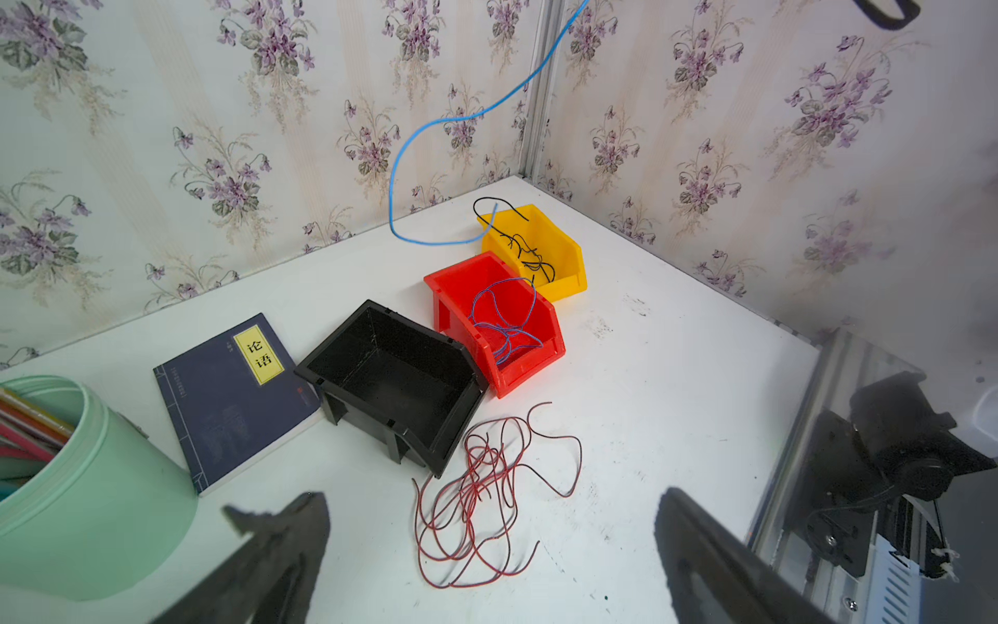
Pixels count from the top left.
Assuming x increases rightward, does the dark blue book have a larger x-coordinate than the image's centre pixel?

no

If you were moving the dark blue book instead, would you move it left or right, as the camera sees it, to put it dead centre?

right

